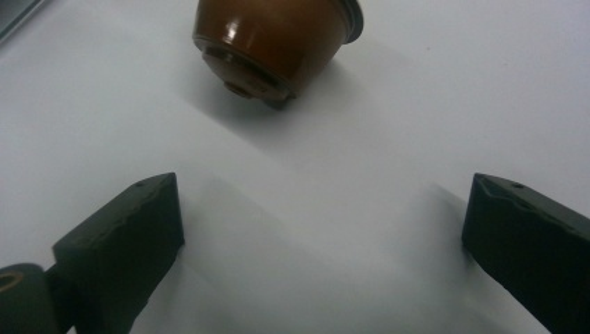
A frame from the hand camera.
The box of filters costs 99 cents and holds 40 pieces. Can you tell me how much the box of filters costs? 99 cents
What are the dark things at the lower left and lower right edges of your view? Gripper fingers
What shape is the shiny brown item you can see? A tapered cup shape
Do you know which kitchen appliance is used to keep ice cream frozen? A freezer
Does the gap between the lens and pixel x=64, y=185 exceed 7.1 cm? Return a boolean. true
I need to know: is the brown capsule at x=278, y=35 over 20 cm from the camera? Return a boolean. false
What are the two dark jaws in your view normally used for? They are used for grasping and holding objects.
